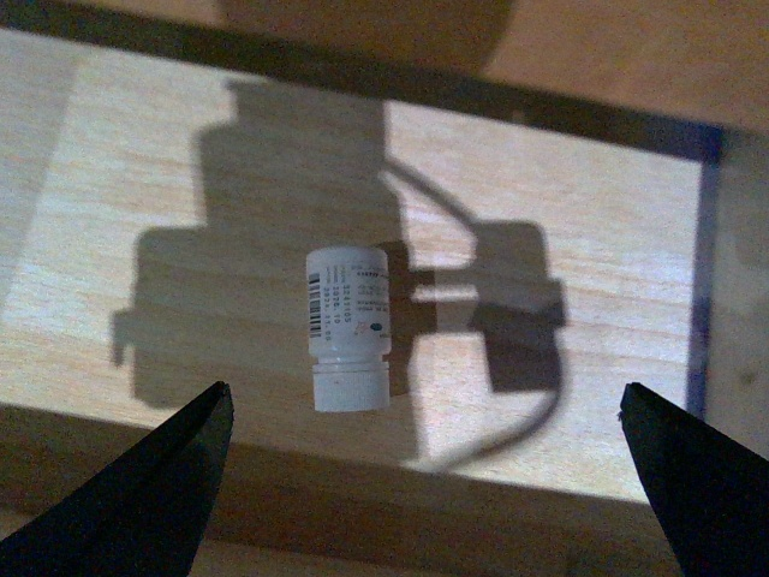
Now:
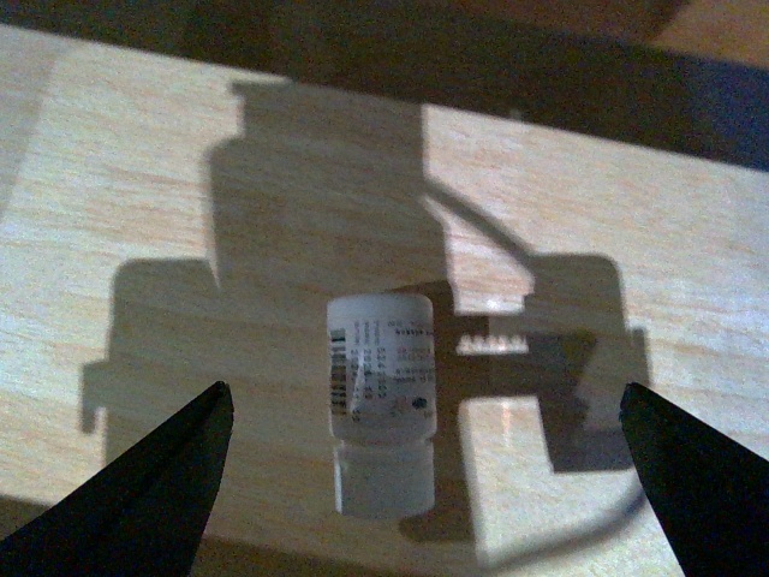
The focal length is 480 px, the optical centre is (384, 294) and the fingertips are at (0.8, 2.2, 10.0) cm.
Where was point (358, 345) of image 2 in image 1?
[329, 284]
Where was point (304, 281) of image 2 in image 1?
[287, 243]
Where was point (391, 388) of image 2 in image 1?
[354, 315]
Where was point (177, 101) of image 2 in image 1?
[182, 98]
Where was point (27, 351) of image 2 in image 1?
[65, 301]
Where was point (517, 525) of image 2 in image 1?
[456, 428]
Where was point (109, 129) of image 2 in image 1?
[126, 121]
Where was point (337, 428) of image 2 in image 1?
[314, 347]
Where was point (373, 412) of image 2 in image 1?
[341, 332]
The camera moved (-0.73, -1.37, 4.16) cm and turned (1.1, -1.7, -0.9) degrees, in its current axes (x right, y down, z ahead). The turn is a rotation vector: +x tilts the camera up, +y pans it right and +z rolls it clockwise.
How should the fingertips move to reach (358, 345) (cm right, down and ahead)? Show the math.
Match in image 1: (329, 284)
Lens distortion: small
With the camera's turn undone = (329, 284) rotated by (-1.1, 1.7, 0.9) degrees = (343, 292)
Shift in y = 292 - 345 = -53 px
Pixels from centre = 292 - 294 = -2 px
Depth = (focal length * move down - pixels from centre * move ahead) / shift = (480 * (-1.37) - (-2) * 4.16) / (-53) = (-657.6 - (-8.32)) / (-53) = -649.28 / (-53) = 12.3 cm
Right of the camera = (x - centre x) * depth / focal length = (358 - 384) * 12.3 / 480 = -0.7 cm
Down from the camera = (y - centre y) * depth / focal length = (345 - 294) * 12.3 / 480 = 1.3 cm
From the fingertips = (right, down, depth) - fingertips = (-0.7, 1.3, 12.3) - (0.8, 2.2, 10.0) = (-1.5, -0.9, 2.3) cm
Between the fingers? no
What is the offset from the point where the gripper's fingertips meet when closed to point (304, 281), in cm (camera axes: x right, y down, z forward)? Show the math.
Match in image 1: (287, 243)
Lens distortion: small
With the camera's turn undone = (287, 243) rotated by (-1.1, 1.7, 0.9) degrees = (303, 251)
Shift in y = 251 - 281 = -30 px
Pixels from centre = 251 - 294 = -43 px
Depth = (focal length * move down - pixels from centre * move ahead) / shift = (480 * (-1.37) - (-43) * 4.16) / (-30) = (-657.6 - (-178.88)) / (-30) = -478.72 / (-30) = 16.0 cm
Right of the camera = (x - centre x) * depth / focal length = (304 - 384) * 16.0 / 480 = -2.7 cm
Down from the camera = (y - centre y) * depth / focal length = (281 - 294) * 16.0 / 480 = -0.4 cm
From the fingertips = (right, down, depth) - fingertips = (-2.7, -0.4, 16.0) - (0.8, 2.2, 10.0) = (-3.5, -2.6, 6.0) cm
Between the fingers? no
